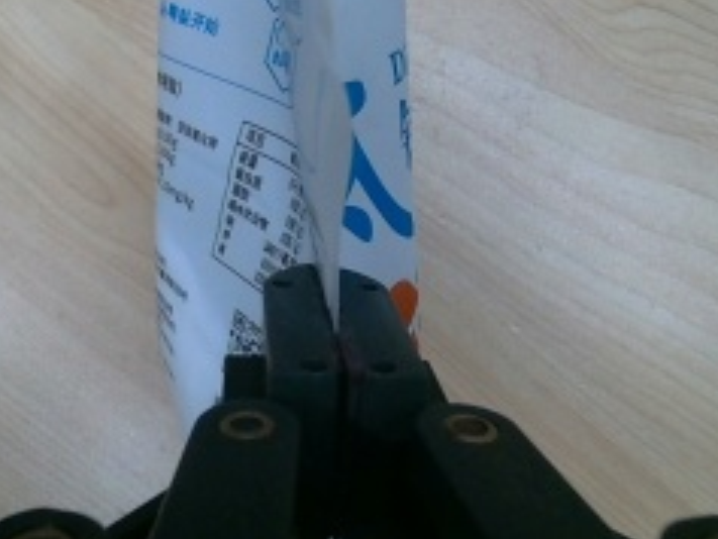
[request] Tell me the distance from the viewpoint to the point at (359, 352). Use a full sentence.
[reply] The depth of the point at (359, 352) is 8.5 centimetres.
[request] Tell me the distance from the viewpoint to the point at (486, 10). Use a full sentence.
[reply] The depth of the point at (486, 10) is 23.0 centimetres.
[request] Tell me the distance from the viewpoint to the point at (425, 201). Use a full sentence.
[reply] The depth of the point at (425, 201) is 22.5 centimetres.
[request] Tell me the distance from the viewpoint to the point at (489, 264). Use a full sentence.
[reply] The depth of the point at (489, 264) is 22.7 centimetres.
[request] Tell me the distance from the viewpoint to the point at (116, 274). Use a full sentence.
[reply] The depth of the point at (116, 274) is 21.1 centimetres.
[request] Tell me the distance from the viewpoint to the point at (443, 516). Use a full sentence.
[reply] The depth of the point at (443, 516) is 6.6 centimetres.
